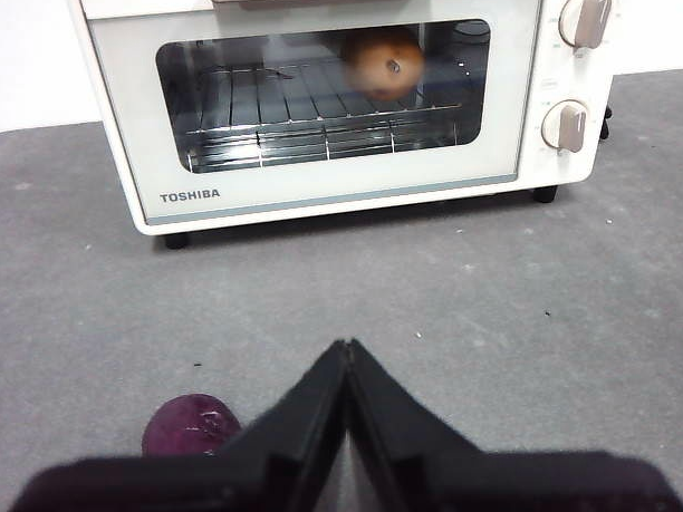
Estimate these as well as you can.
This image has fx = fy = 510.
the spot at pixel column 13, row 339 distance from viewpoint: 33.1 centimetres
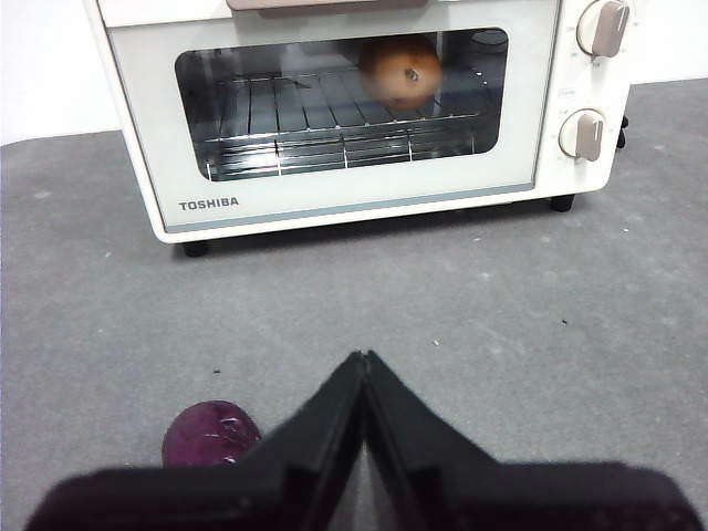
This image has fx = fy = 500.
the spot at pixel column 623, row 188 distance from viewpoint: 48.0 centimetres
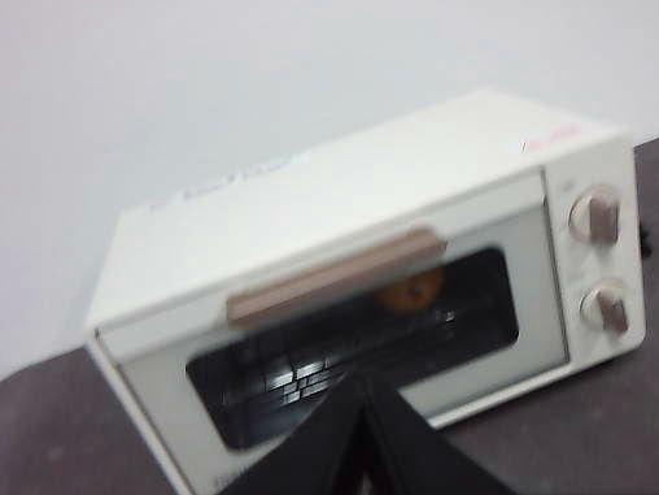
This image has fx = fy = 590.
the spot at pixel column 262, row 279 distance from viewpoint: 35.6 centimetres
